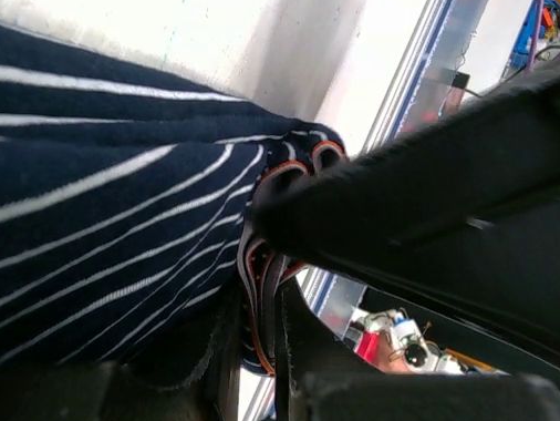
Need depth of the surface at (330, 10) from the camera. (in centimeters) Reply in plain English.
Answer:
The surface at (330, 10) sits about 14.3 cm away.
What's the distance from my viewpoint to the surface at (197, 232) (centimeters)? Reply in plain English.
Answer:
Maybe 9.6 cm.
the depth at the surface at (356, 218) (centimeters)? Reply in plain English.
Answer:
Estimated at 10.7 cm.
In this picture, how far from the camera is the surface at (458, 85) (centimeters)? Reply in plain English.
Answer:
Approximately 80.5 cm.
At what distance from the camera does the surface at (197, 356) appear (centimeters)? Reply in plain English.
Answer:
Estimated at 8.1 cm.
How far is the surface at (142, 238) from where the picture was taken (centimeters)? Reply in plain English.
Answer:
Somewhere near 8.1 cm.
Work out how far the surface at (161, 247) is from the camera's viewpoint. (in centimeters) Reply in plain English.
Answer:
It's roughly 8.7 cm from the lens.
